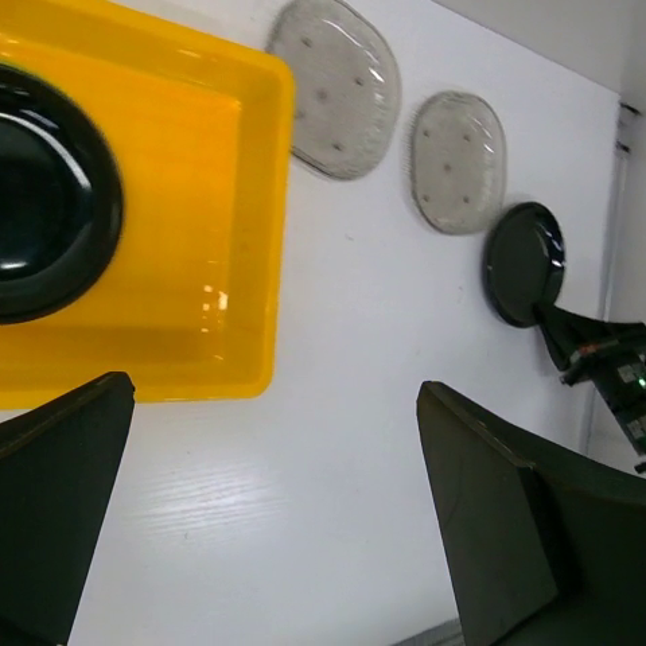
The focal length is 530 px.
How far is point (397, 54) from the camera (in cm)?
50.9
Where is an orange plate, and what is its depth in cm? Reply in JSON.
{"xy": [190, 106], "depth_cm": 40.3}
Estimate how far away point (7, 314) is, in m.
0.309
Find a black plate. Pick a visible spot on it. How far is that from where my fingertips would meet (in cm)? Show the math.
Where the fingertips would meet: at (271, 387), depth ≈ 14.9 cm
Black plate: at (525, 249), depth ≈ 64.2 cm
Ahead = object depth − fingertip depth = 64.2 − 14.9 = 49.3 cm
Right of the fingertips ≈ 28.9 cm
Down from the fingertips ≈ -11.2 cm
Straight-line distance = √(ahead² + right² + down²) = √(49.3² + 28.9² + (-11.2)²) = 58.2 cm
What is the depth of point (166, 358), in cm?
41.8
